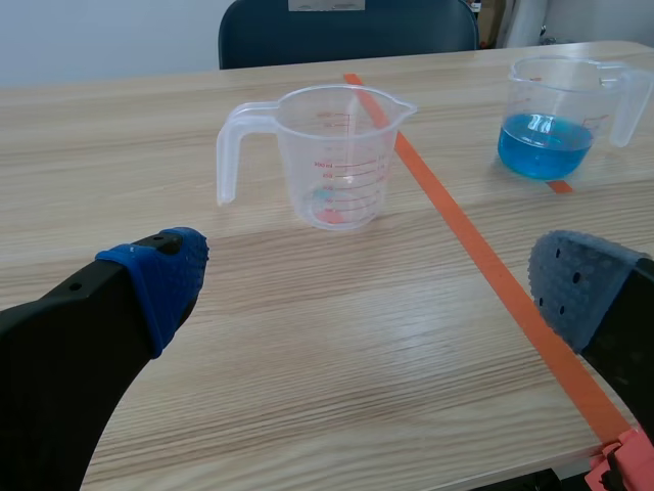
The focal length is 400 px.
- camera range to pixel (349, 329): 24.4 cm
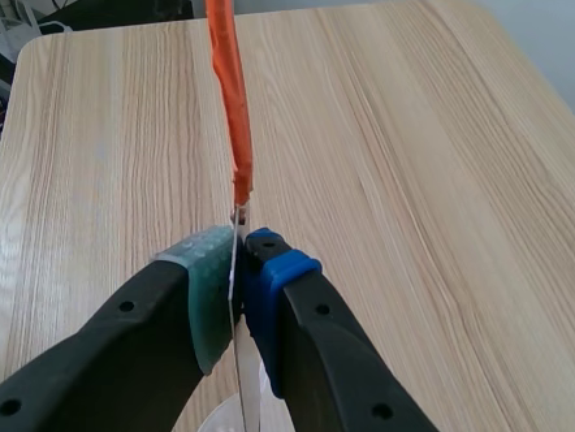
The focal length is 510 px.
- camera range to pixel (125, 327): 8.2 cm
